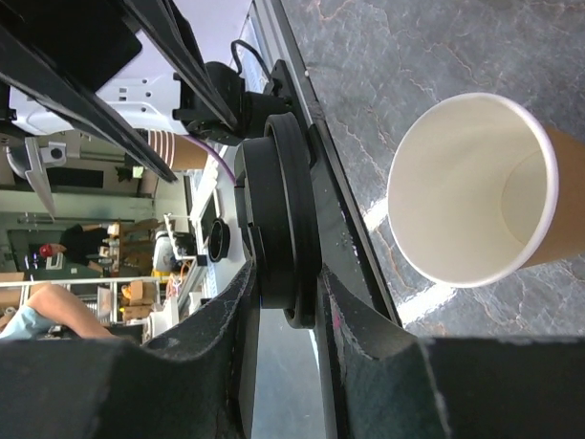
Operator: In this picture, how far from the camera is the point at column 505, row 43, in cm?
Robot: 24.6 centimeters or so.
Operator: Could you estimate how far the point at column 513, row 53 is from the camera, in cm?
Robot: 24.1 centimeters from the camera.
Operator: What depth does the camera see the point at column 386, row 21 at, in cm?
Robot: Close to 35.3 centimeters.
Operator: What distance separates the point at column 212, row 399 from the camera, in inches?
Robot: Looks like 2.2 inches.
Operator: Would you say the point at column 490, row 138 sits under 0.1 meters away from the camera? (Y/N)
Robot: N
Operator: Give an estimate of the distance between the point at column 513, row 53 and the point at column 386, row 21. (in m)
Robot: Best guess: 0.148 meters.
